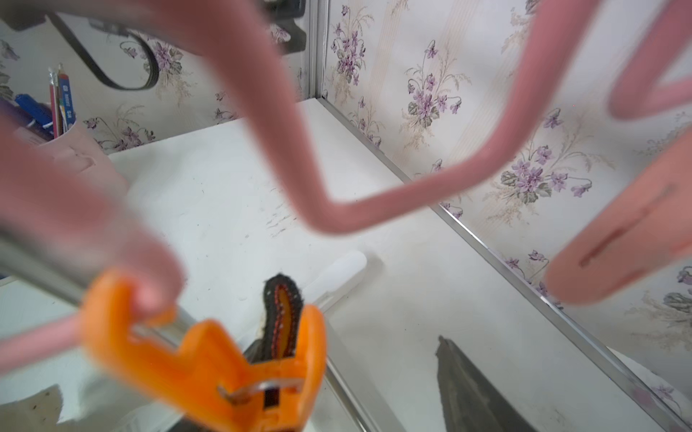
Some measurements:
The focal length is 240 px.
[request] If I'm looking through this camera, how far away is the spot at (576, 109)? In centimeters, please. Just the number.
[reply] 32.0
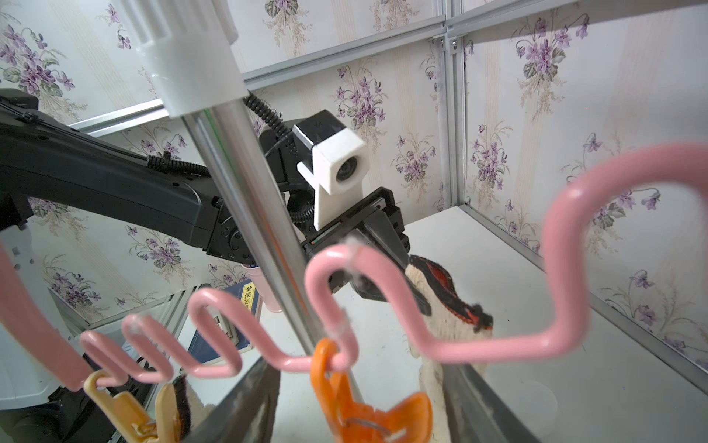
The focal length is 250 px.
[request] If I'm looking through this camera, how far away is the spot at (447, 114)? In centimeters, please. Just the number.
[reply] 60.4
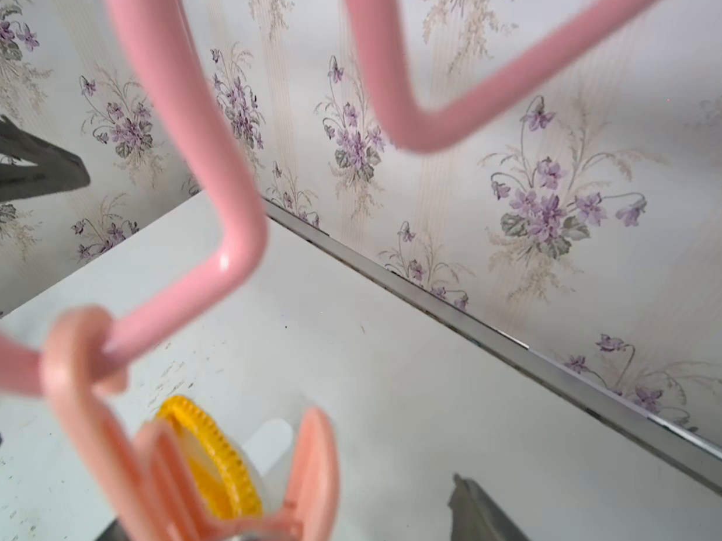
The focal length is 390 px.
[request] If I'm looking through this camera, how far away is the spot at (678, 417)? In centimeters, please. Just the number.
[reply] 38.2
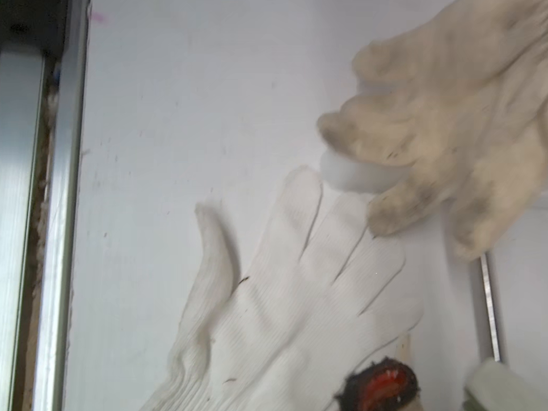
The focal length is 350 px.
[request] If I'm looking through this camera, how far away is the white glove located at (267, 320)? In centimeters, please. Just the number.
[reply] 23.1
